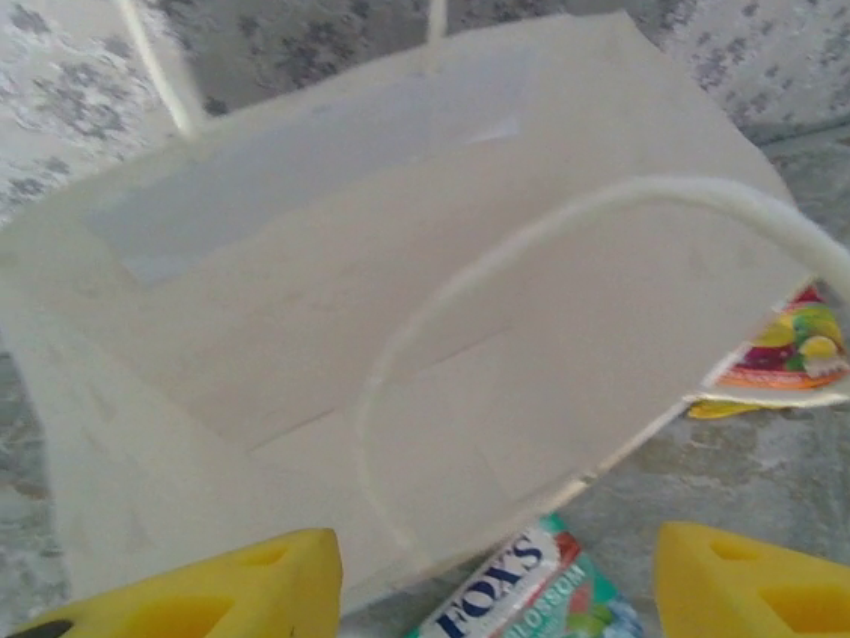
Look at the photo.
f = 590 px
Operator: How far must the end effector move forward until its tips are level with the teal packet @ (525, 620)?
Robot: About 16.7cm.
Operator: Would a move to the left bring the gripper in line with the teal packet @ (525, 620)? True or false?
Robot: False.
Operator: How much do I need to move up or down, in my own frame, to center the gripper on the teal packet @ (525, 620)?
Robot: 22.4cm down.
